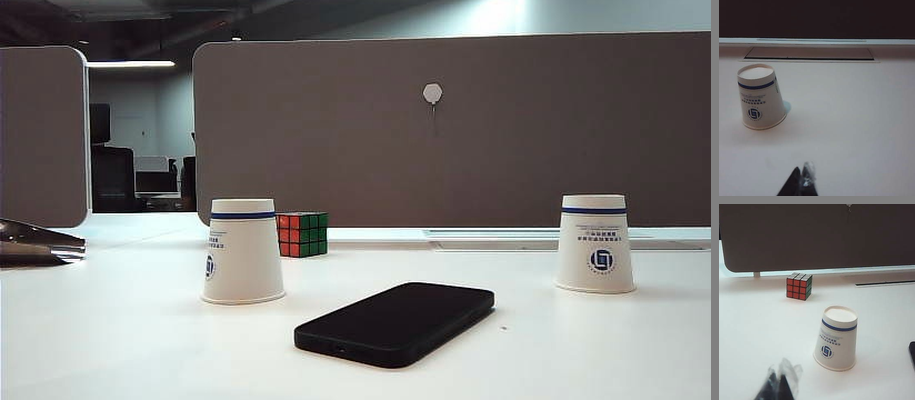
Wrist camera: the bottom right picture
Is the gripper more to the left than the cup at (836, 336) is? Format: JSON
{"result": true}
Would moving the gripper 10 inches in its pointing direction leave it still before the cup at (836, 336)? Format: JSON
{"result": false}
